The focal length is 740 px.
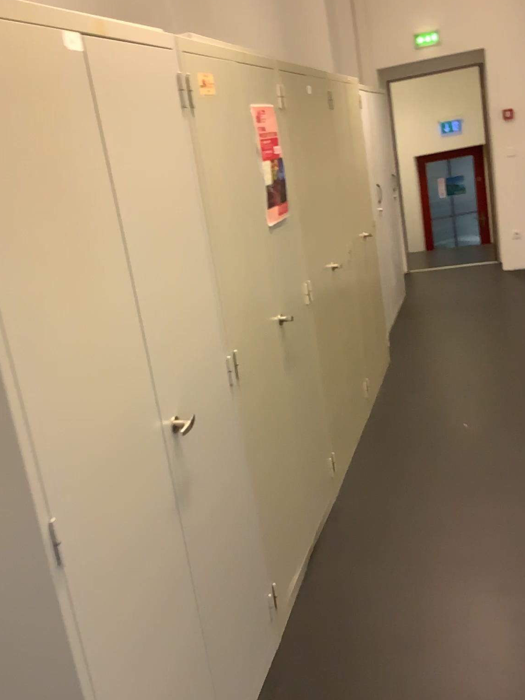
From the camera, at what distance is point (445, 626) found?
2.39 metres

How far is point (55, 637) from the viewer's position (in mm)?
1329

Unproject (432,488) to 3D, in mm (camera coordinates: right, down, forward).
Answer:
(742, 605, 3283)

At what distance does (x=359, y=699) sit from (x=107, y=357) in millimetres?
1300

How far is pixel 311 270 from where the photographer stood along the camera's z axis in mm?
3295

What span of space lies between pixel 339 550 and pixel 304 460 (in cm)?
37

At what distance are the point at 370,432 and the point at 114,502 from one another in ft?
8.67

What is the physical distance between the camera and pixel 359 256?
15.0 ft

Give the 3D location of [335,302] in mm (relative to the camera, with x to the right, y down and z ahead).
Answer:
(365, -241, 3716)

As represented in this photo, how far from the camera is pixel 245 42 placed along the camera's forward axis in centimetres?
442

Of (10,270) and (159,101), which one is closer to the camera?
(10,270)

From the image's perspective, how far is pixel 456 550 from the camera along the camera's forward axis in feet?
9.15

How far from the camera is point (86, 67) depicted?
1.53 metres

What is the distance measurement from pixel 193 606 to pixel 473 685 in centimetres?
86

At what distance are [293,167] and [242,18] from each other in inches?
66.9

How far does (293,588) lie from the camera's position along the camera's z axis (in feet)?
8.83

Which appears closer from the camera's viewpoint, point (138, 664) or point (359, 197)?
point (138, 664)

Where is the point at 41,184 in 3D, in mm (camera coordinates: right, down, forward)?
(-409, -307, 1354)

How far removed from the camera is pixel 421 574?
2679mm

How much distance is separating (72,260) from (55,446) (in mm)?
365

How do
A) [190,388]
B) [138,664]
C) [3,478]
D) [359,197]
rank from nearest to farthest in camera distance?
[3,478], [138,664], [190,388], [359,197]

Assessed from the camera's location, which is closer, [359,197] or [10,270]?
[10,270]

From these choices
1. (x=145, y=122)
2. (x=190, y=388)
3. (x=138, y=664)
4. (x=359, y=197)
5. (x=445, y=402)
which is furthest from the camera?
(x=359, y=197)
